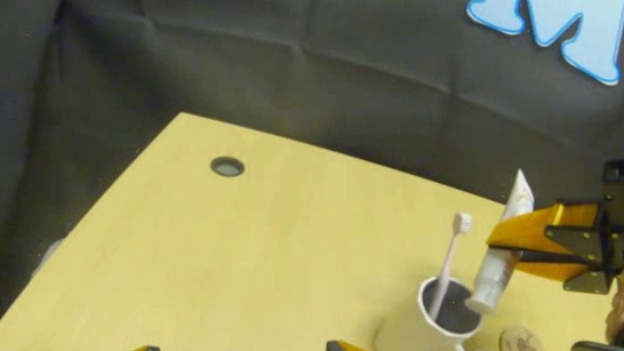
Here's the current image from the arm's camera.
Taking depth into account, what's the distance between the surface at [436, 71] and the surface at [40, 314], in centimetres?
approx. 83.1 cm
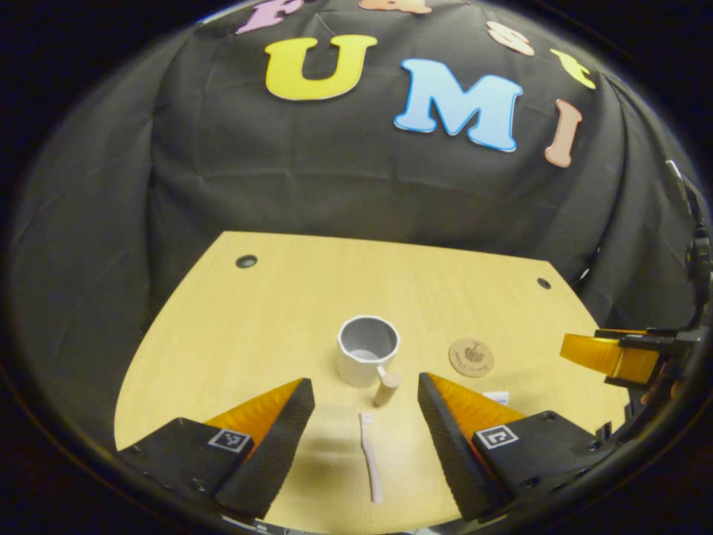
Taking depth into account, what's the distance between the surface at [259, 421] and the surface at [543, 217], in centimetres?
approx. 115.6 cm
